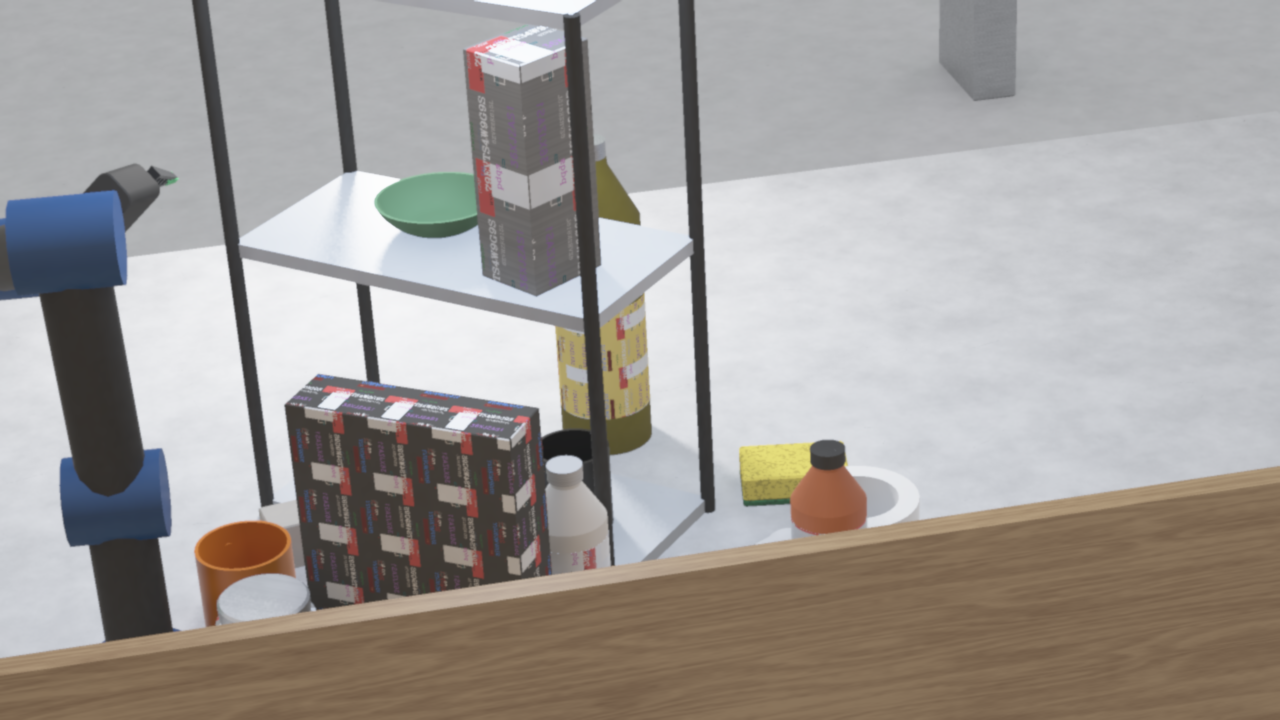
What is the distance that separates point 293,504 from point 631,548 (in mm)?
312

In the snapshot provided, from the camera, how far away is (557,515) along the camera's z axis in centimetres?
211.6

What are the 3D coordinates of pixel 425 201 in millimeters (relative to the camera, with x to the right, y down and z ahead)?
(-194, -144, 2314)

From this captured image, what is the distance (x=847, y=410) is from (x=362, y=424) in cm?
68.4

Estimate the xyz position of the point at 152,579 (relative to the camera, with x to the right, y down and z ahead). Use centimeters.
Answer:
(-39.7, 17.9, 207.9)

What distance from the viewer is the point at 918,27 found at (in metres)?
5.411

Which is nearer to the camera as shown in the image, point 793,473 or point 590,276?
point 590,276

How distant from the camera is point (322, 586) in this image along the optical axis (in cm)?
207.6

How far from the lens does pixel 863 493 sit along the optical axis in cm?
214.9

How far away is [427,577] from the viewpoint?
202.8cm

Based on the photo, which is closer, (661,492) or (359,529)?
(359,529)

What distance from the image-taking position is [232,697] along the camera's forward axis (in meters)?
1.594

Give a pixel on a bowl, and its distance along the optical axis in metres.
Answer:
[430,204], 2.313 metres

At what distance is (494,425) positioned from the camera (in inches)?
77.01

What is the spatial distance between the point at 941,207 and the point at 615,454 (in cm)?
66.4

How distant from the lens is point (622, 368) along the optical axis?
2426 mm

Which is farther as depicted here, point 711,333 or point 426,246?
point 711,333

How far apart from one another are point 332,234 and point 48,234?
42.9 cm
